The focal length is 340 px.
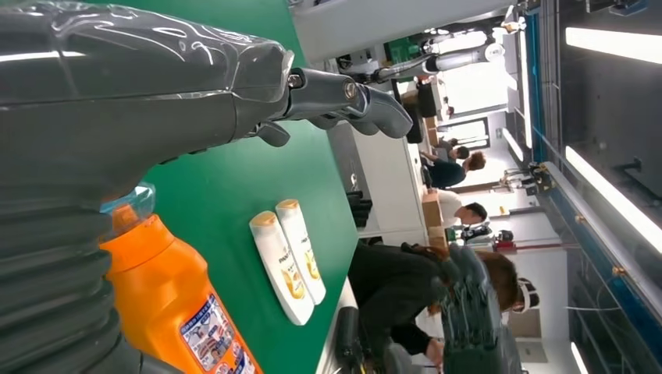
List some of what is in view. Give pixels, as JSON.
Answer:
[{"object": "orange bottle", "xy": [171, 304]}]

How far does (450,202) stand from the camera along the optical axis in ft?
9.492

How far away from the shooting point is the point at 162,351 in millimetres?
261
